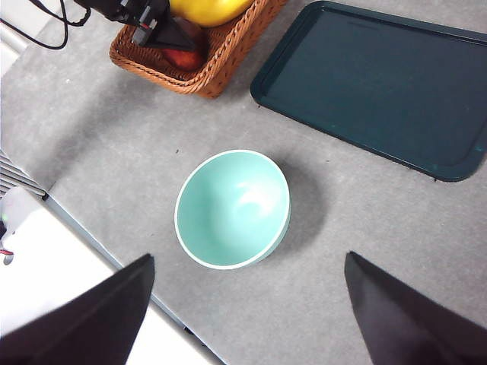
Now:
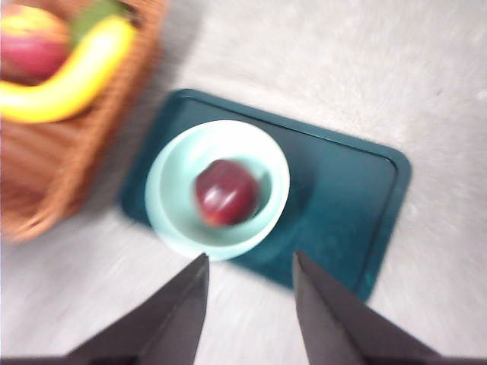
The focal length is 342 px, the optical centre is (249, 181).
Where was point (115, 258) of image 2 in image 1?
[243, 129]
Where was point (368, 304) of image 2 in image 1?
[477, 176]
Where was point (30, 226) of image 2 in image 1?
[188, 85]
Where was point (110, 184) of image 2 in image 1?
[247, 76]
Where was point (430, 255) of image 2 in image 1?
out of view
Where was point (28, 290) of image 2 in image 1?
[174, 149]
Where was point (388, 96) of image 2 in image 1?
out of view
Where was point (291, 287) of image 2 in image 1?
[399, 155]
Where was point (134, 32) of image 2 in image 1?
out of view
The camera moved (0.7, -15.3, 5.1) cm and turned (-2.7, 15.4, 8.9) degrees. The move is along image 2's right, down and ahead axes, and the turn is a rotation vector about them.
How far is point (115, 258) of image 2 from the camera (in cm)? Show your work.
Same point in image 1: (243, 129)
Lens distortion: small
Corrected for the turn = (243, 129) rotated by (2.7, -15.4, -8.9) degrees = (138, 119)
Shift in y = 119 - 258 = -139 px
Pixels from centre = 119 - 181 = -62 px
Depth = (focal length * move down - pixels from centre * move ahead) / shift = (342 * (-15.3) - (-62) * 5.1) / (-139) = (-5232.6 - (-316.2)) / (-139) = -4916.4 / (-139) = 35.4 cm
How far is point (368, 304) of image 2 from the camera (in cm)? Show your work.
Same point in image 1: (477, 176)
Lens distortion: small
Corrected for the turn = (477, 176) rotated by (2.7, -15.4, -8.9) degrees = (359, 137)
Shift in y = 137 - 304 = -167 px
Pixels from centre = 137 - 181 = -44 px
Depth = (focal length * move down - pixels from centre * move ahead) / shift = (342 * (-15.3) - (-44) * 5.1) / (-167) = (-5232.6 - (-224.4)) / (-167) = -5008.2 / (-167) = 30.0 cm
